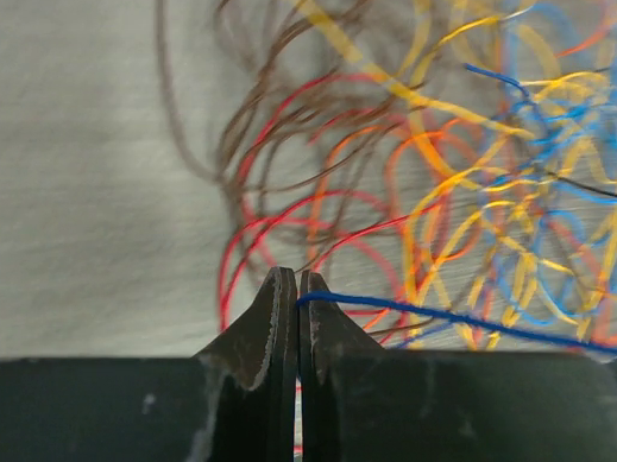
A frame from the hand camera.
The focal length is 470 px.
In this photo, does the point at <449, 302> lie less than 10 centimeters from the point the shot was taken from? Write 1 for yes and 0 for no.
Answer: 0
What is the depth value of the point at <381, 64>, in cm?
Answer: Maybe 23.2 centimeters.
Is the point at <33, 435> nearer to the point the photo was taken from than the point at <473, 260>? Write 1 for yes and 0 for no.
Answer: 1
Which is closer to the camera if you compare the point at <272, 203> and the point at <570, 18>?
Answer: The point at <272, 203> is nearer.
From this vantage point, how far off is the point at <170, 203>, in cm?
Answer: Estimated at 20.0 centimeters.
